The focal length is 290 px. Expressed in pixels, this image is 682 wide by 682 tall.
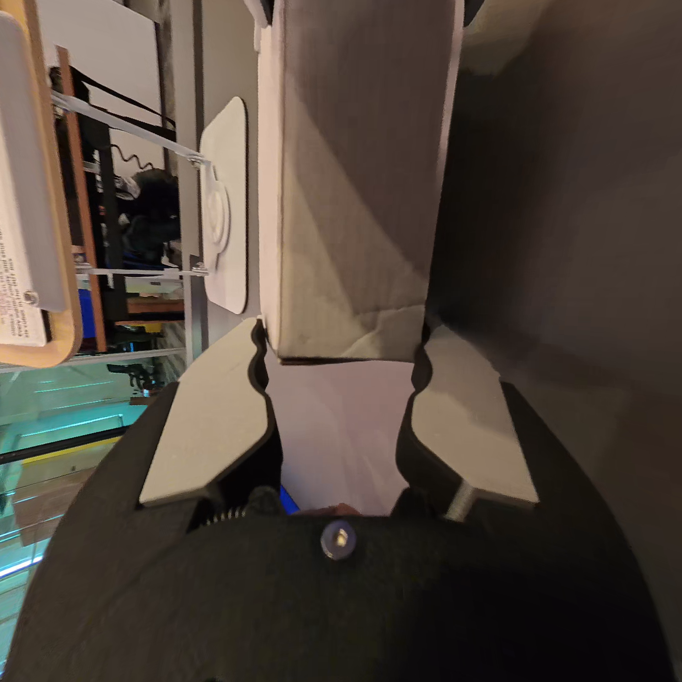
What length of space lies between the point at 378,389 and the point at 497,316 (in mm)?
84

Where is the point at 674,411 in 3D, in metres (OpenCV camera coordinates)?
(0.098, 0.021, 0.085)

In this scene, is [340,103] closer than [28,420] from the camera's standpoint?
Yes

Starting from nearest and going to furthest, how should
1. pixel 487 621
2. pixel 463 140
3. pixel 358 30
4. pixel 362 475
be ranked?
pixel 487 621, pixel 358 30, pixel 463 140, pixel 362 475

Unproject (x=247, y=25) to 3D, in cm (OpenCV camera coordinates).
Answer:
(-8.7, -29.3, 26.5)

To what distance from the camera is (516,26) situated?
0.106 metres

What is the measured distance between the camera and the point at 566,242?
0.101m

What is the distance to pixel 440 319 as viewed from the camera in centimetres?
14.1

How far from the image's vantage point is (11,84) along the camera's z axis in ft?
0.695

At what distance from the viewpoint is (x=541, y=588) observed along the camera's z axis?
4.4cm

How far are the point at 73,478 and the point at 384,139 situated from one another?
449.8 cm

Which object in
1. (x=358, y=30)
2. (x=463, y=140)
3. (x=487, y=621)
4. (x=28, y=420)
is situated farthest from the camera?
(x=28, y=420)

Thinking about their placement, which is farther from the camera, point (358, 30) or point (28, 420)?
point (28, 420)

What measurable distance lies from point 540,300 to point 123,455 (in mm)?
139

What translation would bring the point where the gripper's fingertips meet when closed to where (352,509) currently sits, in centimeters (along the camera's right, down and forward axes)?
(0.8, 13.0, 6.1)

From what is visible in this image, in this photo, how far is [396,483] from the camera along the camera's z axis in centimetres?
17.6

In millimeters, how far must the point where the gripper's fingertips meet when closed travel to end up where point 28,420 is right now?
6040

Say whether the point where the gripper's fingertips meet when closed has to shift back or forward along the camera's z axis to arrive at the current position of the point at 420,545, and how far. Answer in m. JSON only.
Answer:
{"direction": "back", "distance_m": 0.095}

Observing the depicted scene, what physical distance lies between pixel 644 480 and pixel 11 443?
594.3 cm

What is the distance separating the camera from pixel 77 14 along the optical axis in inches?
116.65

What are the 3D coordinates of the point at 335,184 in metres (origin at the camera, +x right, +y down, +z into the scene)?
(-0.002, -0.046, 0.085)

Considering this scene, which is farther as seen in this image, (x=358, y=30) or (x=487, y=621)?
(x=358, y=30)

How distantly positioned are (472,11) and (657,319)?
4.27 inches

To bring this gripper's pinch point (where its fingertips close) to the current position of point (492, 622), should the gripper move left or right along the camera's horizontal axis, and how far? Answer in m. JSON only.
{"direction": "right", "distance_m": 0.021}

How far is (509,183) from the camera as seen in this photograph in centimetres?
11.2

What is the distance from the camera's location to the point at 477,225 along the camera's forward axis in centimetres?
12.3

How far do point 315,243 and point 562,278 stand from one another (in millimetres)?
89
